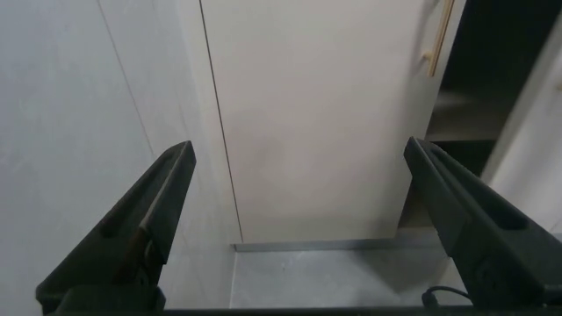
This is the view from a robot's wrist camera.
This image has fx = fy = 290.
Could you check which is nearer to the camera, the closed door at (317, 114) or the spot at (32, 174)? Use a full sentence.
Of the closed door at (317, 114) and the spot at (32, 174), the one in front from the camera's view is the spot at (32, 174).

